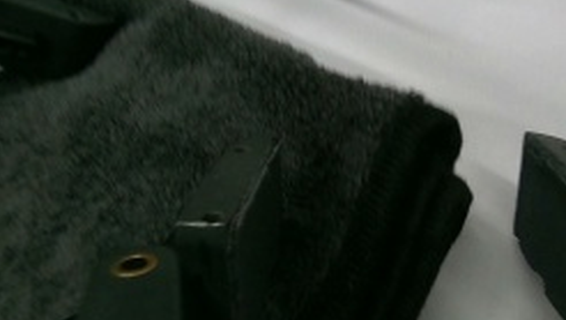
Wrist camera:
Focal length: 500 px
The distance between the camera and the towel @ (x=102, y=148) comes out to 11.5 centimeters.
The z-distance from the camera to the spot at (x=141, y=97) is 12.5 centimeters.
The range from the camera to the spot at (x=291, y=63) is 10.3 centimeters.
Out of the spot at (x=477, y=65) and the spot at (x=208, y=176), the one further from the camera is the spot at (x=477, y=65).
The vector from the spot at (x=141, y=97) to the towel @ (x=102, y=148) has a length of 1.7 centimeters.
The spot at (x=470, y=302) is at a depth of 10.4 centimeters.
